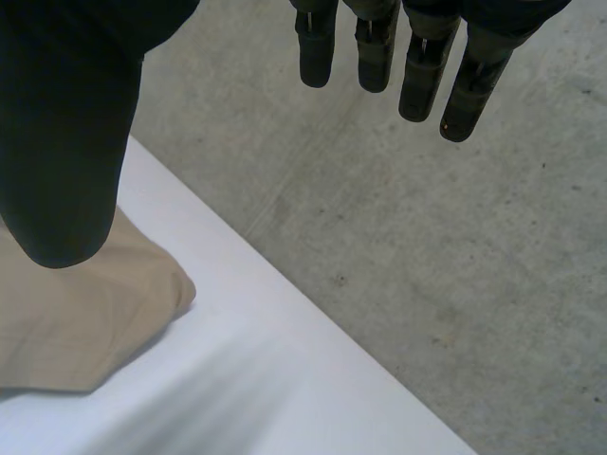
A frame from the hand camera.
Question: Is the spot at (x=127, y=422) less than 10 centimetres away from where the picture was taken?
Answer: No

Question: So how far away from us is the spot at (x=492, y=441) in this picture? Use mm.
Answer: Around 651 millimetres.

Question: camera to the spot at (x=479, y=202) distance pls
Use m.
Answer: The depth is 0.627 metres.

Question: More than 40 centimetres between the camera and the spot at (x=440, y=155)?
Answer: Yes

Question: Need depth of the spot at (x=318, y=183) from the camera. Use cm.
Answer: That's 72.4 centimetres.

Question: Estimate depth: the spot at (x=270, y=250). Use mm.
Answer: Somewhere near 771 millimetres.

